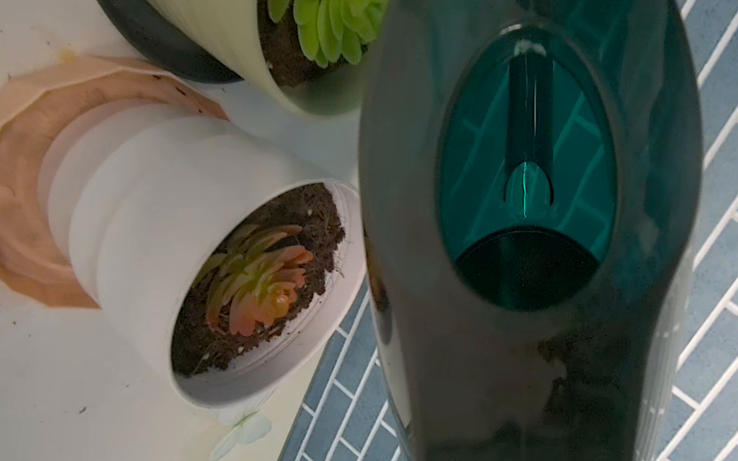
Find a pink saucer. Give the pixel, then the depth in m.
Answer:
(6,188), 0.292 m

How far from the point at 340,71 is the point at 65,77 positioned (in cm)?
12.2

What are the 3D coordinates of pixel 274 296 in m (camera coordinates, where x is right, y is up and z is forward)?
(-0.046, -0.034, 0.274)

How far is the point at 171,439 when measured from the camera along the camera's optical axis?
0.486 m

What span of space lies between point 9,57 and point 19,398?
0.192 metres

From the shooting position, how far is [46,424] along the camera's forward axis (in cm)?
37.8

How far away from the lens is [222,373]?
0.298 m

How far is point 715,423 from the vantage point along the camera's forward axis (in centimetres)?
38.1

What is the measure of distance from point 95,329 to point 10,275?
0.250ft

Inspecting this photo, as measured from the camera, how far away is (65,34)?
0.285m

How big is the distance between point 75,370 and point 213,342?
0.144 m

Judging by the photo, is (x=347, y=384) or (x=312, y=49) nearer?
(x=312, y=49)

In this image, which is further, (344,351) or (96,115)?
(344,351)

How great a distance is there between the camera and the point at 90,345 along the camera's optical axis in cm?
37.4

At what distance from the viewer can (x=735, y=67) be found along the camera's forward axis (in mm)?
376

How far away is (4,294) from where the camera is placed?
320 mm

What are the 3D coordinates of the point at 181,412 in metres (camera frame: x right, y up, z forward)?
(-0.161, -0.156, 0.478)
